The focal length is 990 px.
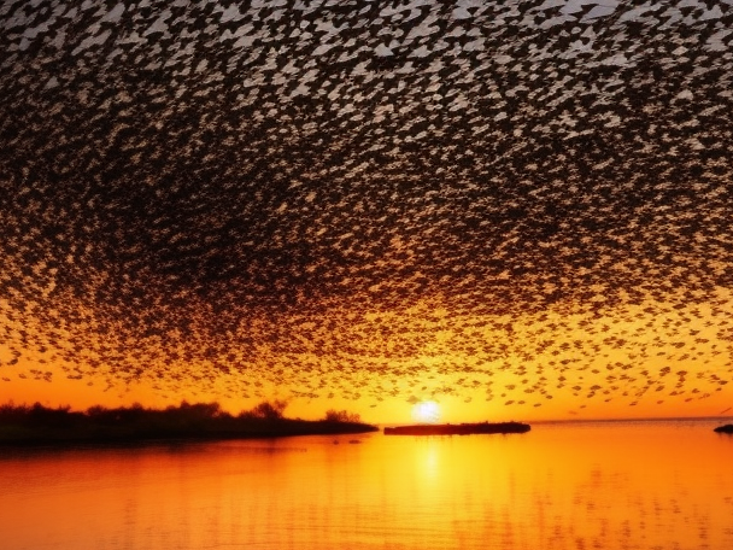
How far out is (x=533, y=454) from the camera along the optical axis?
74682 millimetres

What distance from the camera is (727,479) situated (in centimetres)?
3587

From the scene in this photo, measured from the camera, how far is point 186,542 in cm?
2051

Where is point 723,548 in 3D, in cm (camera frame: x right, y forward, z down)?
(658, 1756, 504)

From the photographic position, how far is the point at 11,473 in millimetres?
49321

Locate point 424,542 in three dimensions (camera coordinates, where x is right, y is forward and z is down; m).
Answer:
(1.22, 19.98, 5.43)

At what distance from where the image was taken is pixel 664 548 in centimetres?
1782

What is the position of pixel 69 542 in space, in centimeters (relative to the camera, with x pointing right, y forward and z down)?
(-608, 2113, 554)

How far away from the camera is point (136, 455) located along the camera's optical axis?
75.8 metres

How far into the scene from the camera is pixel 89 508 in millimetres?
28658

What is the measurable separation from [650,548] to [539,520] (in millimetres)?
5744

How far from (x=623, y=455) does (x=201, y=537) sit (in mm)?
48364

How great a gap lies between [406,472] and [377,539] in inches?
1175

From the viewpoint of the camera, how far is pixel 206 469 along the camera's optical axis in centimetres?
5129

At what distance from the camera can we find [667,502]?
89.3ft

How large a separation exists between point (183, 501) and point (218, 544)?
35.4 feet
